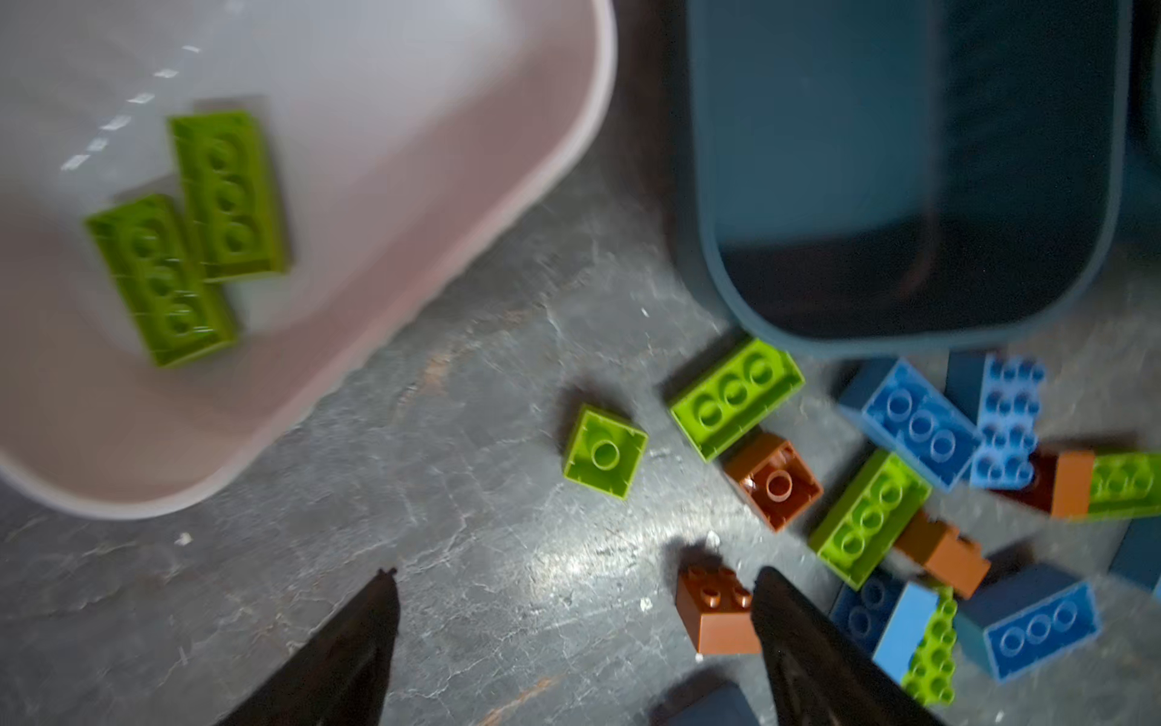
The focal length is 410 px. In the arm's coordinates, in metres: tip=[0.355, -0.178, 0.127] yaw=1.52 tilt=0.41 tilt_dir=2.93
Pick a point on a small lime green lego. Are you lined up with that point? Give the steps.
Small lime green lego: at (606, 442)
Going straight down, the gripper lands at: (556, 452)
Offset right in the image ≈ 0.023 m
Offset up in the image ≈ 0.010 m
Image right, in the arm's axes = (cos(yaw), sin(yaw)) = (cos(1.52), sin(1.52)) = (0.051, 0.999)
Image up, in the arm's axes = (-sin(yaw), cos(yaw)) = (-0.999, 0.051)
Move = offset right × image right + offset up × image up = 0.023 × (0.051, 0.999) + 0.010 × (-0.999, 0.051) = (-0.009, 0.023) m
New position = tip + move = (0.355, -0.178) + (-0.009, 0.023) = (0.346, -0.155) m
Length of the move = √((-0.009)² + 0.023²) = 0.025 m
Lined up (within 0.02 m)? 0.025 ≥ 0.02, so no
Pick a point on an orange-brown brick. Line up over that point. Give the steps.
Orange-brown brick: at (715, 598)
Going straight down, the gripper lands at: (556, 452)
Offset right in the image ≈ 0.075 m
Offset up in the image ≈ -0.062 m
Image right, in the arm's axes = (cos(yaw), sin(yaw)) = (cos(1.52), sin(1.52)) = (0.051, 0.999)
Image up, in the arm's axes = (-sin(yaw), cos(yaw)) = (-0.999, 0.051)
Move = offset right × image right + offset up × image up = 0.075 × (0.051, 0.999) + (-0.062) × (-0.999, 0.051) = (0.066, 0.072) m
New position = tip + move = (0.355, -0.178) + (0.066, 0.072) = (0.421, -0.106) m
Length of the move = √(0.066² + 0.072²) = 0.098 m
Already lined up (within 0.02 m)? 0.098 ≥ 0.02, so no
